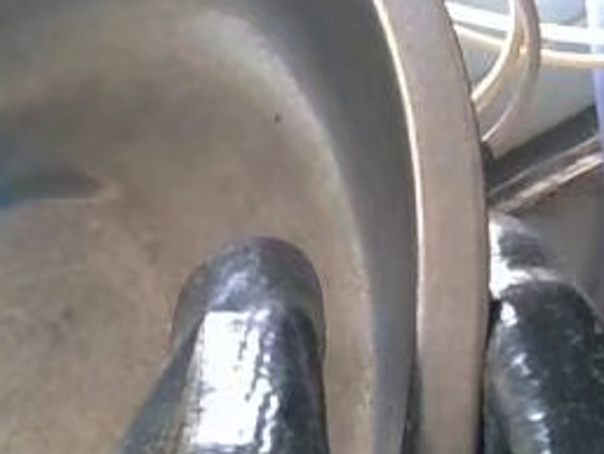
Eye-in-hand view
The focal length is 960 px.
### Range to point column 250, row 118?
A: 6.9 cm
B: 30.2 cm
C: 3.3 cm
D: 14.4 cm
D: 14.4 cm

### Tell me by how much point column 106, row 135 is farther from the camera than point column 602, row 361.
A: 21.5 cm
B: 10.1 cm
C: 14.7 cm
B: 10.1 cm

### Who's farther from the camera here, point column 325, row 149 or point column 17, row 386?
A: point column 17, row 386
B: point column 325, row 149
A: point column 17, row 386

